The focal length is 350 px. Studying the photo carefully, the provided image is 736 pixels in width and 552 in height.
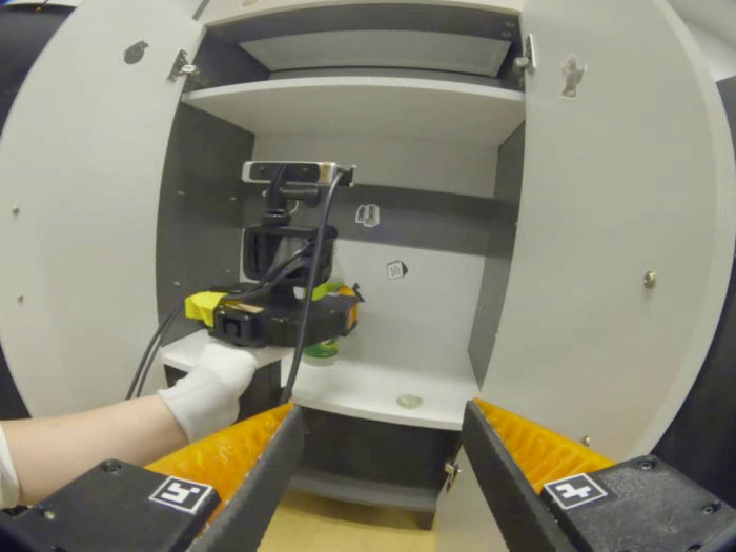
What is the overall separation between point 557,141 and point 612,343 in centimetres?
19.6

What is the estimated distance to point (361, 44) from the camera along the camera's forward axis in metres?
0.474

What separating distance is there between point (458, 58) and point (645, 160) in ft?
1.808

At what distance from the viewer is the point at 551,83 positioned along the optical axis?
0.744 feet

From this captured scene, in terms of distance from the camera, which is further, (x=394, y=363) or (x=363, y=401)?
(x=394, y=363)

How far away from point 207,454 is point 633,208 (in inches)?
8.74

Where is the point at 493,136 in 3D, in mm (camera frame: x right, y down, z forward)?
(209, -266, 492)

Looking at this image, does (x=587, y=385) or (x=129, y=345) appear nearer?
(x=587, y=385)

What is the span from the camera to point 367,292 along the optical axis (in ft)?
2.158

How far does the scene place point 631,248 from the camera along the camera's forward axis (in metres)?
0.129

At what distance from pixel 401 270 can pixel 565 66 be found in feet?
1.629

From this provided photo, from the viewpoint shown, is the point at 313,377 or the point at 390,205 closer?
the point at 313,377

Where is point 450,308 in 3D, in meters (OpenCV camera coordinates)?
(0.159, 0.071, 0.634)

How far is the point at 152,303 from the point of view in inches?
17.44

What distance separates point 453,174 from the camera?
1.936ft

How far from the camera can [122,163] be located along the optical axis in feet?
1.062

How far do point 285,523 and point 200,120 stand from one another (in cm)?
79.4

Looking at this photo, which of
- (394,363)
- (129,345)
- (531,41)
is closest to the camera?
(531,41)

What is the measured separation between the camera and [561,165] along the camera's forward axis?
0.224 meters

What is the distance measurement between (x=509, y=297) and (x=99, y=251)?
490mm

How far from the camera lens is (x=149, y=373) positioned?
43.9 centimetres

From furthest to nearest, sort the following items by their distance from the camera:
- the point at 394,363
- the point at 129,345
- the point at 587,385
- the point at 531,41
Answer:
the point at 394,363, the point at 129,345, the point at 531,41, the point at 587,385

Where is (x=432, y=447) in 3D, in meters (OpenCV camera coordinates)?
(0.129, 0.392, 0.591)
